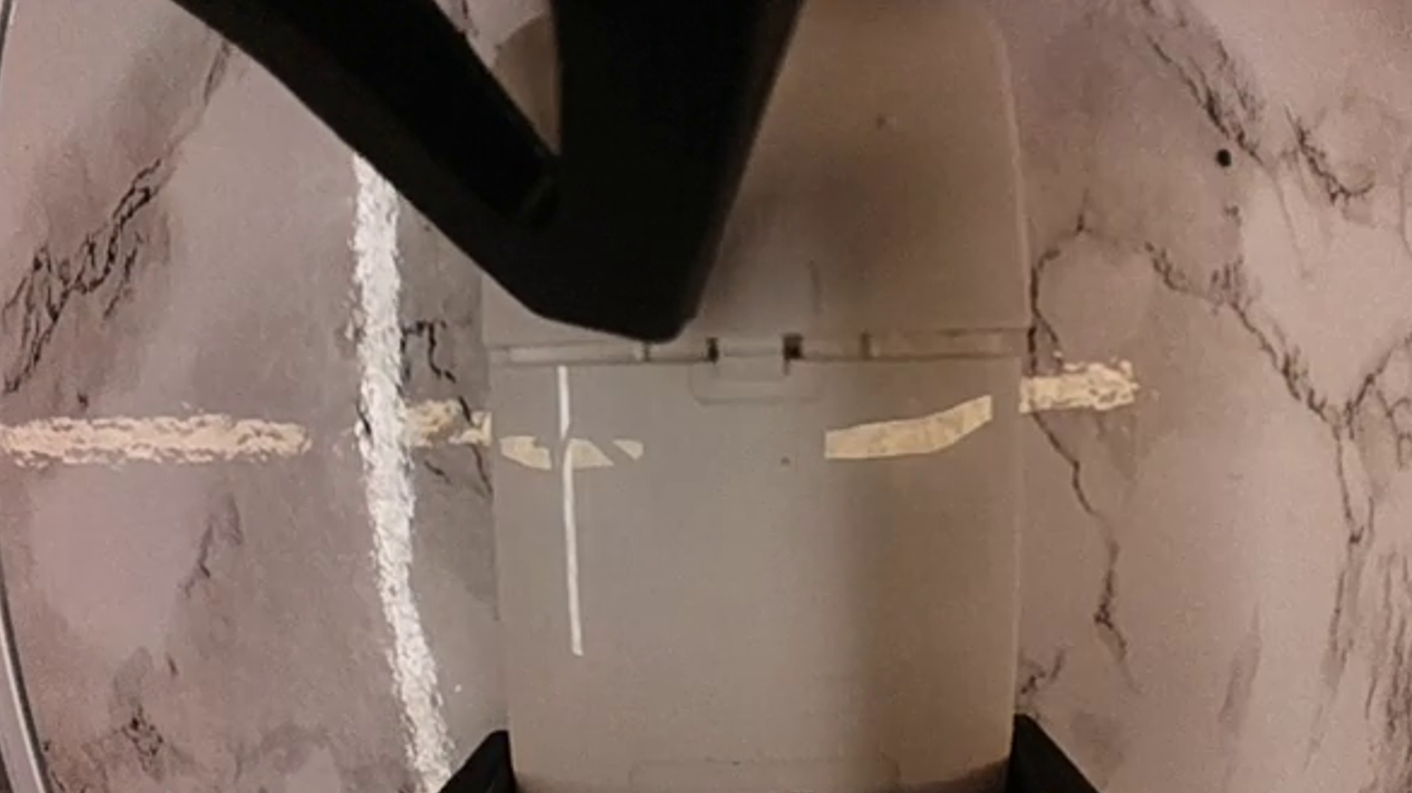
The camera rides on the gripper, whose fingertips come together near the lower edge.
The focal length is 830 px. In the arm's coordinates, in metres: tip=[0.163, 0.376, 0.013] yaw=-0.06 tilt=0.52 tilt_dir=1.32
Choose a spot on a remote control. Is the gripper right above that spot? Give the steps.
Remote control: pixel (762, 577)
Spot straight below the gripper: (761, 766)
Offset right in the image ≈ -0.002 m
Offset up in the image ≈ 0.028 m
Image right, in the arm's axes = (cos(yaw), sin(yaw)) = (cos(-0.06), sin(-0.06)) = (0.998, -0.060)
Image up, in the arm's axes = (-sin(yaw), cos(yaw)) = (0.060, 0.998)
Move = offset right × image right + offset up × image up = -0.002 × (0.998, -0.060) + 0.028 × (0.060, 0.998) = (0.000, 0.028) m
Goal = tip + move = (0.163, 0.376) + (0.000, 0.028) = (0.163, 0.404) m
Length of the move = √(0.000² + 0.028²) = 0.028 m
Lined up (within 0.02 m)? 0.028 ≥ 0.02, so no
